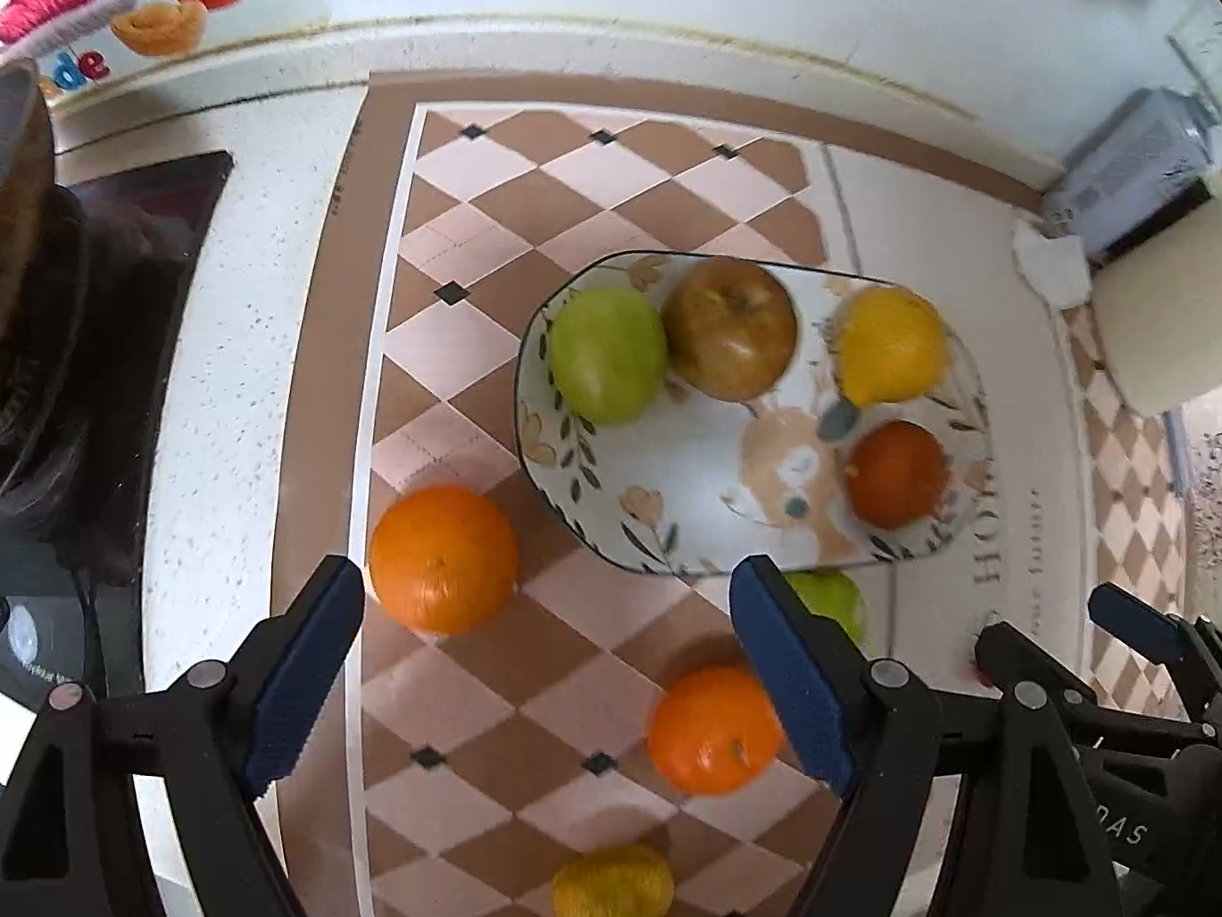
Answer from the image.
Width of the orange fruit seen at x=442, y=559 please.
Roughly 63 mm.
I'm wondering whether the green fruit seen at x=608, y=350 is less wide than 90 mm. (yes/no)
Yes.
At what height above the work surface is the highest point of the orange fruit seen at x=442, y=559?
Roughly 50 mm.
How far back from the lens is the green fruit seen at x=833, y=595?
Roughly 211 mm.
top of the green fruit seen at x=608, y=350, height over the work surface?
Roughly 62 mm.
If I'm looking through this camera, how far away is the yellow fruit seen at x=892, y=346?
Roughly 227 mm.
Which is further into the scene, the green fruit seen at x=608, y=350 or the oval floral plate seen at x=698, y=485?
The oval floral plate.
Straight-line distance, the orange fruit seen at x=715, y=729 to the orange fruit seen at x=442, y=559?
Roughly 136 mm.
